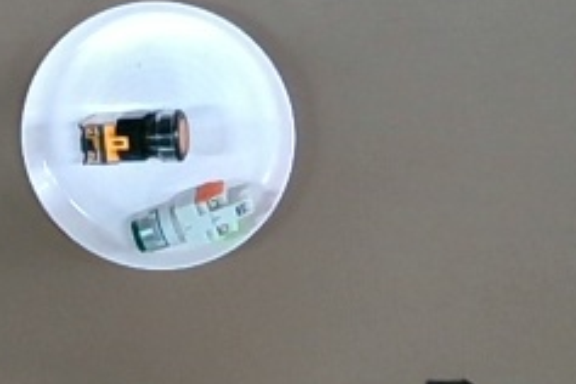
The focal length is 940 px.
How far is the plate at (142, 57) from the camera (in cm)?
63.9
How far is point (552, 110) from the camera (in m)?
0.636
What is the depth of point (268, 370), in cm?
67.2
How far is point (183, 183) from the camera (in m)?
0.649
